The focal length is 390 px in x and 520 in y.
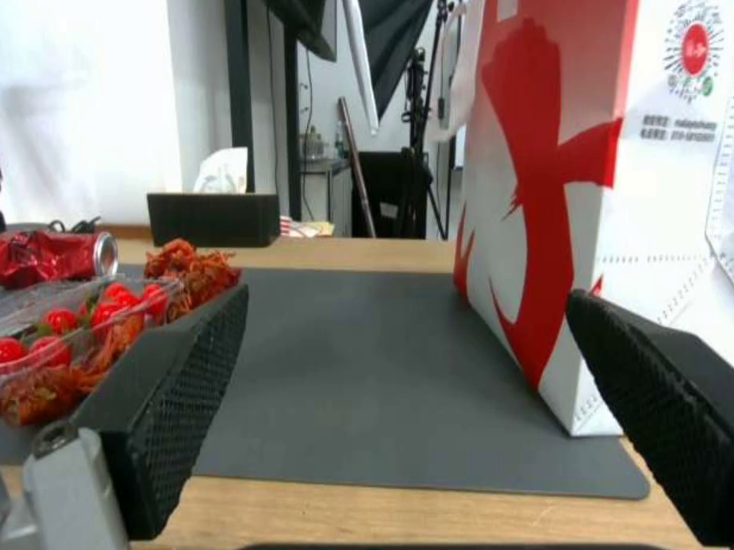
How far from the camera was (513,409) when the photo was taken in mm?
288

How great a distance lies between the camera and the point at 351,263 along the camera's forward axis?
0.658 m

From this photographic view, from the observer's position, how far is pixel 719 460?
0.069 m

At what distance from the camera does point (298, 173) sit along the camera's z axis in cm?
140.7

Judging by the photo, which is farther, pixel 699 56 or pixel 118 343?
pixel 118 343

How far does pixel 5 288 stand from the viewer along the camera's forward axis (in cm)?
50.9

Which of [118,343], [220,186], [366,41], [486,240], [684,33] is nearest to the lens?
[684,33]

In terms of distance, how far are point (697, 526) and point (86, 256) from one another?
62.5 centimetres

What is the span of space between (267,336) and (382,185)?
2.554 metres

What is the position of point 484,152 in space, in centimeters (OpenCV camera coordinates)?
(11.4, -8.9, 37.2)

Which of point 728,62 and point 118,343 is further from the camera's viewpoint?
point 118,343

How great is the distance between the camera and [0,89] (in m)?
0.834

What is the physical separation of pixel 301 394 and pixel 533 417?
0.179m

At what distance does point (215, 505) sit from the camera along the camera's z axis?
219 mm

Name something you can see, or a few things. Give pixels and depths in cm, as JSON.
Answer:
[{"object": "bag", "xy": [545, 152], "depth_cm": 27.3}, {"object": "can", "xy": [46, 255], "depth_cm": 51.5}]

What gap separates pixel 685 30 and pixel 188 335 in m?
0.284

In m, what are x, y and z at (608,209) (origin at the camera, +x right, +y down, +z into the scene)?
(0.147, -0.030, 0.230)

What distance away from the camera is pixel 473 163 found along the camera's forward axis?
0.406 m
